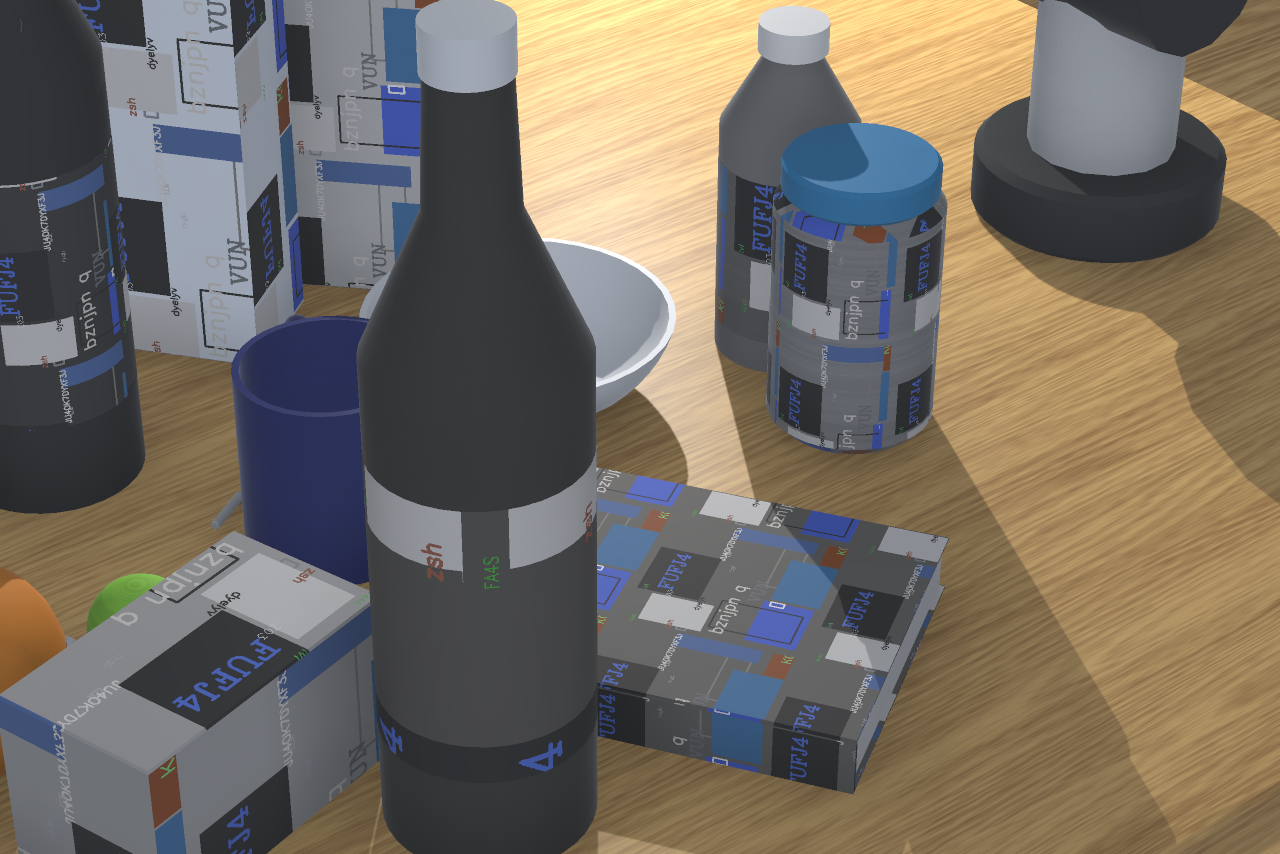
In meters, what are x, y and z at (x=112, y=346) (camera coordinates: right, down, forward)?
(-0.210, -0.032, 1.132)

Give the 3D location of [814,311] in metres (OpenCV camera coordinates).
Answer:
(0.071, -0.047, 1.152)

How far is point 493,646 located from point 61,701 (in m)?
0.145

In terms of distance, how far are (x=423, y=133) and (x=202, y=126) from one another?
35.5 cm

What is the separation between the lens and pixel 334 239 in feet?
4.236

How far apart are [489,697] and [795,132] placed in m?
0.350

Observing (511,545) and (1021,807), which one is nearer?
(511,545)

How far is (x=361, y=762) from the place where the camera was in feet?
3.316

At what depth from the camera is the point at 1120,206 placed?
1308mm

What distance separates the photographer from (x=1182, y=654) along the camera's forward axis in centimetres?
107.7

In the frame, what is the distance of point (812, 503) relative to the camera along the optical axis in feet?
3.807

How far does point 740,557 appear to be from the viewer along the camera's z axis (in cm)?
108.7

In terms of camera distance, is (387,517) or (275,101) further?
(275,101)

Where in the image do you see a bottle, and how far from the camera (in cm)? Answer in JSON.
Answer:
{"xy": [480, 483], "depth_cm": 88.4}

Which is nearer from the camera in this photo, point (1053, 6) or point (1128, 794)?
point (1128, 794)

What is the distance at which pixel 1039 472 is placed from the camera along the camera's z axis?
3.872ft

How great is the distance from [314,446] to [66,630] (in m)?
0.119

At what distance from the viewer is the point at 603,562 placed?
42.68 inches
